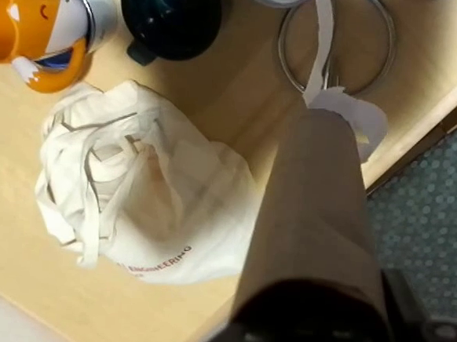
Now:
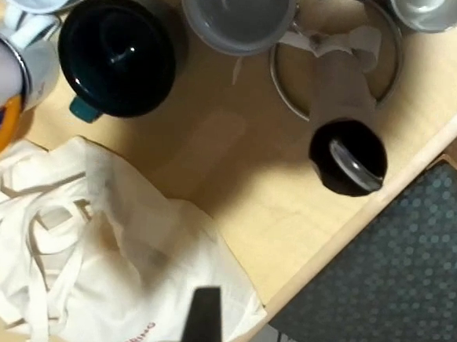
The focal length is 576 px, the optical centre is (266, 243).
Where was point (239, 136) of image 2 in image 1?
[273, 86]
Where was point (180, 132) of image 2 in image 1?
[220, 80]
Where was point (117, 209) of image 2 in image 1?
[164, 142]
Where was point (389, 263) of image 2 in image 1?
[406, 220]
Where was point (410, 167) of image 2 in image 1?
[426, 120]
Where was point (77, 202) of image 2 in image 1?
[128, 137]
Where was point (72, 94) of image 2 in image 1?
[130, 39]
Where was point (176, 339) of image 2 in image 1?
[208, 264]
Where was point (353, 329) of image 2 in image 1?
hidden
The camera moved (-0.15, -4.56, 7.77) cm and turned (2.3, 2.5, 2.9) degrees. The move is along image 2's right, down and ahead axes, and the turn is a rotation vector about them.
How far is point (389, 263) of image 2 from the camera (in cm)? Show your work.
In image 1: (406, 220)
Lens distortion: small
Without the rotation = (406, 220) rotated by (-2.3, -2.5, -2.9) degrees = (379, 237)
Parallax in y = 237 - 263 = -26 px
Pixels from centre = 237 - 243 = -6 px
Depth = (focal length * move down - pixels from centre * move ahead) / parallax = (576 * (-4.56) - (-6) * 7.77) / (-26) = (-2626.56 - (-46.62)) / (-26) = -2579.94 / (-26) = 99.2 cm
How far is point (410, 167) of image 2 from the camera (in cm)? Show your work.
In image 1: (426, 120)
Lens distortion: small
Without the rotation = (426, 120) rotated by (-2.3, -2.5, -2.9) degrees = (392, 138)
Parallax in y = 138 - 167 = -29 px
Pixels from centre = 138 - 243 = -105 px
Depth = (focal length * move down - pixels from centre * move ahead) / parallax = (576 * (-4.56) - (-105) * 7.77) / (-29) = (-2626.56 - (-815.85)) / (-29) = -1810.71 / (-29) = 62.4 cm
